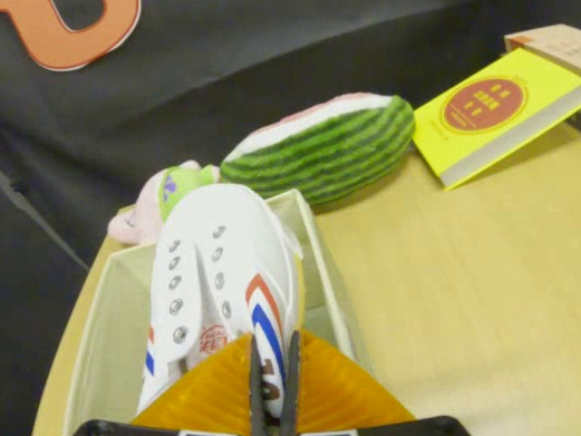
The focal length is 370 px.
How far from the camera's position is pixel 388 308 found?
0.365 m

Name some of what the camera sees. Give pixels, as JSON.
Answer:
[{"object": "shoe", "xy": [218, 286]}]

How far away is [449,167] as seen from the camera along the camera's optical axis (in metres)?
0.450

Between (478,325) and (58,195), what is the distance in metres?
0.962

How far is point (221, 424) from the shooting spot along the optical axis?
0.086 m

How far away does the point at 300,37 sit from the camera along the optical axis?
63.8cm

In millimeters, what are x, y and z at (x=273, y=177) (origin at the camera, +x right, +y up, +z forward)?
(-22, 61, 484)

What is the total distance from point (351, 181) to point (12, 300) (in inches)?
32.43

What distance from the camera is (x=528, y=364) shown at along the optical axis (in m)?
0.258

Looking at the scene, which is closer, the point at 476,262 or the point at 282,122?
the point at 476,262

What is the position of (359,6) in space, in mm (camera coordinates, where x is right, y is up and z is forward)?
(143, 477, 601)

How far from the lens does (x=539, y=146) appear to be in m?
0.468

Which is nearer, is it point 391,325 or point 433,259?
point 391,325

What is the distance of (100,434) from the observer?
66 millimetres

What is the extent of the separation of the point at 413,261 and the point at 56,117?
806mm

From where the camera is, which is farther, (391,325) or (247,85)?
(247,85)

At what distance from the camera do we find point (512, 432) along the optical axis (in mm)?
213

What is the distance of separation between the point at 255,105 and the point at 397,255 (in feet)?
1.580
